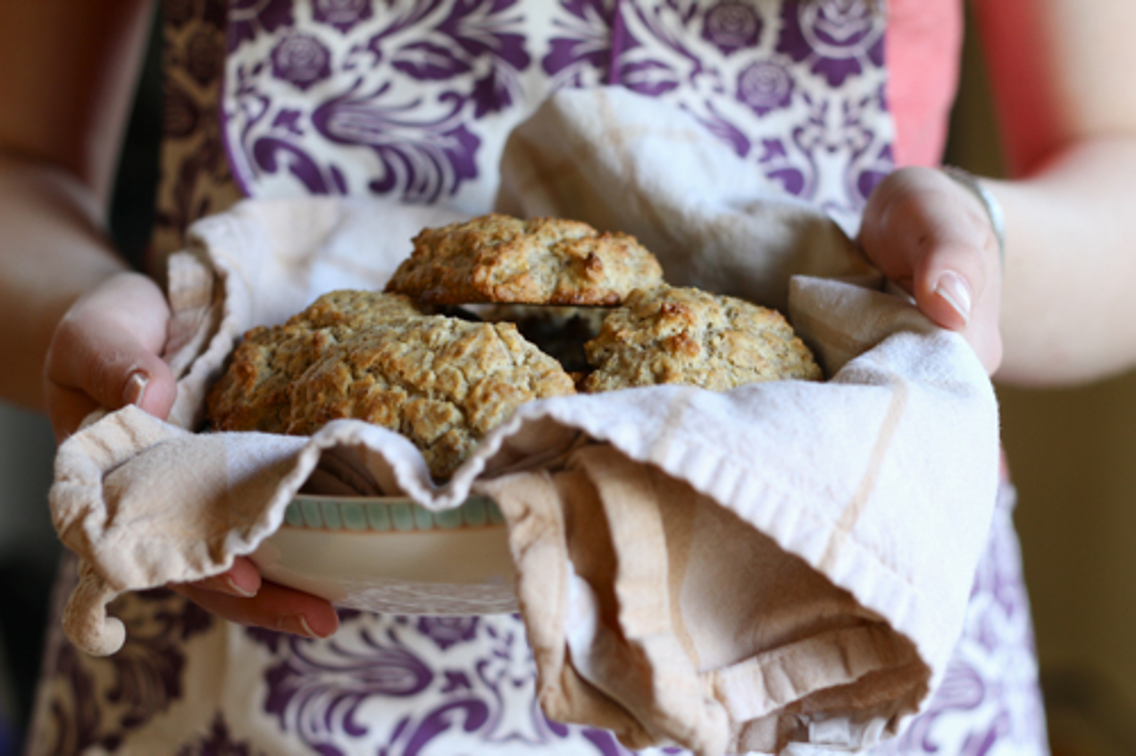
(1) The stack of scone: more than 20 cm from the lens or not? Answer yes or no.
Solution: Yes.
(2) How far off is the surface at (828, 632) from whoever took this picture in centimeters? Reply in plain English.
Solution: About 36.7 cm.
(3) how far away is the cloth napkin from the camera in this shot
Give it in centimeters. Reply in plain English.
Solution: It's about 34.7 cm away.
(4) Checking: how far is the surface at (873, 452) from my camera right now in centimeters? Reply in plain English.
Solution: That's 34.7 cm.
